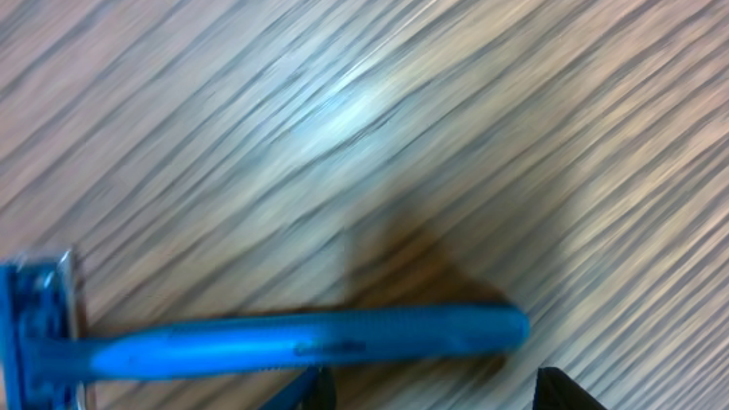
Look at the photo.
The horizontal offset in the image from the tool tip to the blue razor is 8.4 centimetres to the left.
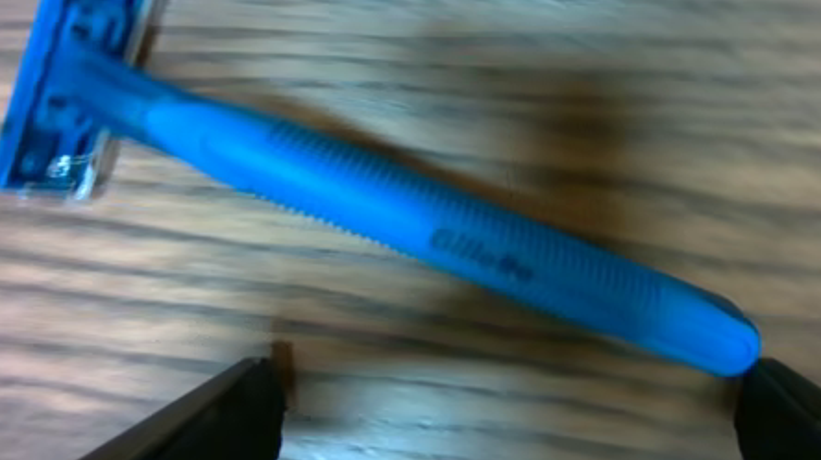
The horizontal offset in the image from the tool tip to the blue razor is 6.1 centimetres to the left.
